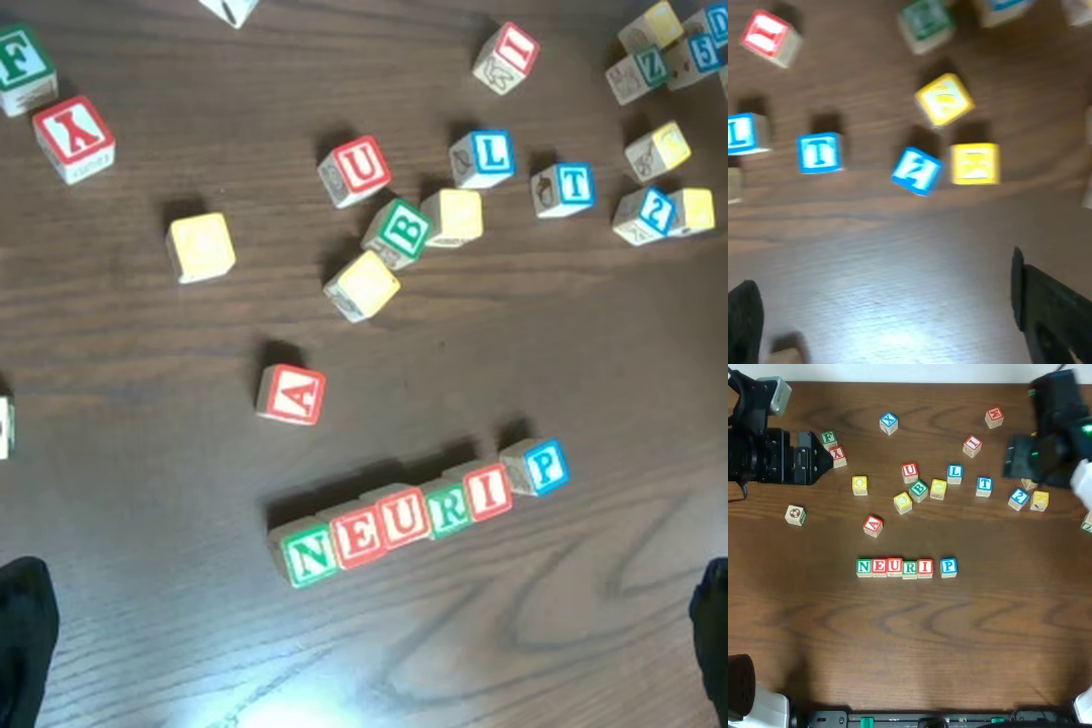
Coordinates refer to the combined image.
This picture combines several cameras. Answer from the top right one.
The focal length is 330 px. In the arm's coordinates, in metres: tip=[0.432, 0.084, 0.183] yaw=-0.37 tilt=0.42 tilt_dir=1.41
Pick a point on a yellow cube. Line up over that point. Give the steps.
Yellow cube: pixel (975, 163)
Spot straight below the gripper: (899, 217)
Error right in the picture ≈ 0.057 m
Error up in the picture ≈ 0.046 m
Picture right, in the arm's axes = (cos(yaw), sin(yaw)) = (cos(-0.37), sin(-0.37)) = (0.932, -0.362)
Picture up, in the arm's axes = (-sin(yaw), cos(yaw)) = (0.362, 0.932)
Move = error right · picture right + error up · picture up = 0.057 · (0.932, -0.362) + 0.046 · (0.362, 0.932) = (0.070, 0.022) m
New position = tip + move = (0.432, 0.084) + (0.070, 0.022) = (0.502, 0.106) m
Distance to move = √(0.070² + 0.022²) = 0.073 m
Lined up already (within 0.02 m)? 0.073 ≥ 0.02, so no
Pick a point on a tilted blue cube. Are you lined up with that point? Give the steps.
Tilted blue cube: pixel (914, 169)
Spot straight below the gripper: (899, 217)
Error right in the picture ≈ 0.012 m
Error up in the picture ≈ 0.041 m
Picture right, in the arm's axes = (cos(yaw), sin(yaw)) = (cos(-0.37), sin(-0.37)) = (0.932, -0.362)
Picture up, in the arm's axes = (-sin(yaw), cos(yaw)) = (0.362, 0.932)
Move = error right · picture right + error up · picture up = 0.012 · (0.932, -0.362) + 0.041 · (0.362, 0.932) = (0.026, 0.034) m
New position = tip + move = (0.432, 0.084) + (0.026, 0.034) = (0.458, 0.118) m
Distance to move = √(0.026² + 0.034²) = 0.043 m
Lined up (within 0.02 m)? 0.043 ≥ 0.02, so no
